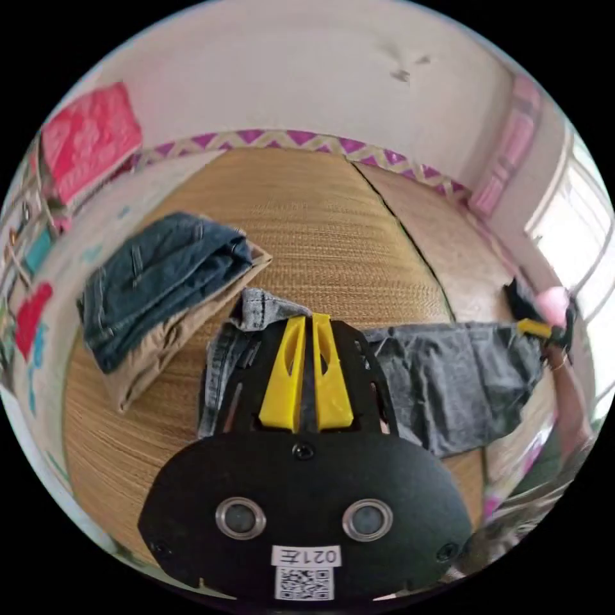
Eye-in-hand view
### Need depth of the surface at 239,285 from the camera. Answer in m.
about 0.427 m

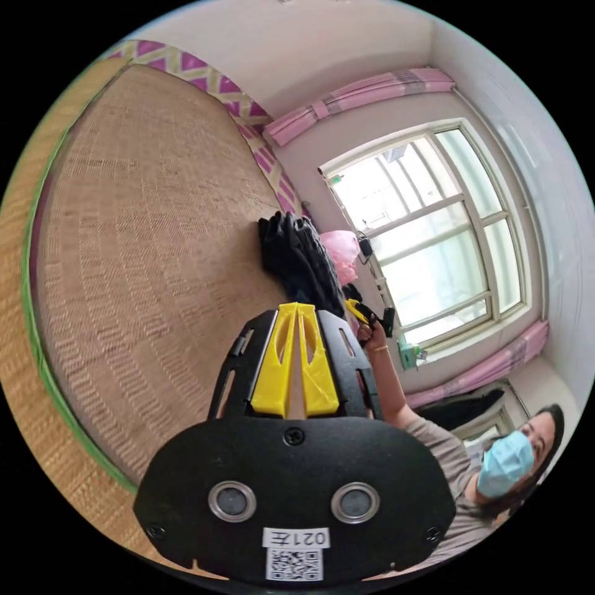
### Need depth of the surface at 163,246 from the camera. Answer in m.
about 0.310 m

